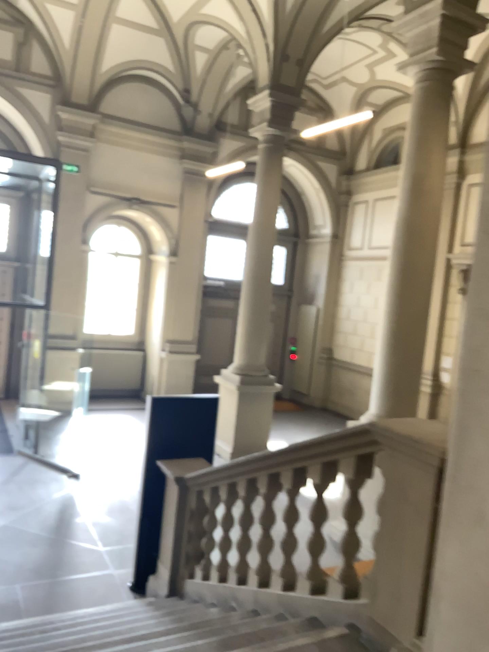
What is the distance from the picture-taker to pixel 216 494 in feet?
13.6

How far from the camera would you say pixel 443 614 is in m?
1.84

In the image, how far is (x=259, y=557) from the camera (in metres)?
3.63

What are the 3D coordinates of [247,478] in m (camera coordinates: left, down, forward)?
(-0.02, 1.08, 3.72)

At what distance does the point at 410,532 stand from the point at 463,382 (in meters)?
0.88

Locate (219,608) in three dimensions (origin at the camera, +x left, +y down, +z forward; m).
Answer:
(0.15, 1.82, 3.45)

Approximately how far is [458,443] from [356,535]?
117 cm

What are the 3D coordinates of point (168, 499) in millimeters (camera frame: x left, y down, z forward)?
(655, 1566, 4777)

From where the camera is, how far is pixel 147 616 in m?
3.57

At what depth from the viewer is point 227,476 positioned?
396 cm

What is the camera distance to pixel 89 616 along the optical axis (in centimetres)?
370

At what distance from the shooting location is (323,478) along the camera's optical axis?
3141 millimetres

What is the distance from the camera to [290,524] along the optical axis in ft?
11.1

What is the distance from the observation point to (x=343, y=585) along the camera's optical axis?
9.36ft
